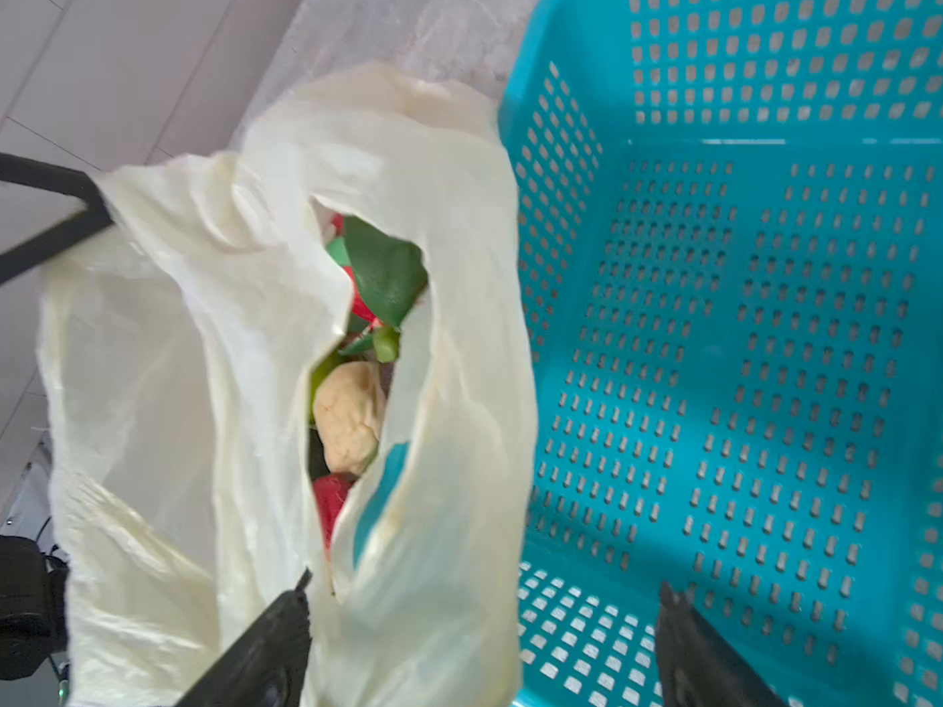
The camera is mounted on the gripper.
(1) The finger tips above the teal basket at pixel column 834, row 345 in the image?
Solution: no
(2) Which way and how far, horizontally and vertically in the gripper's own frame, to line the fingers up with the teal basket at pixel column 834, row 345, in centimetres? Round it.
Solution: 19 cm to the right, 2 cm down
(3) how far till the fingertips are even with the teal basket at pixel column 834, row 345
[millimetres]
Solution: 157 mm
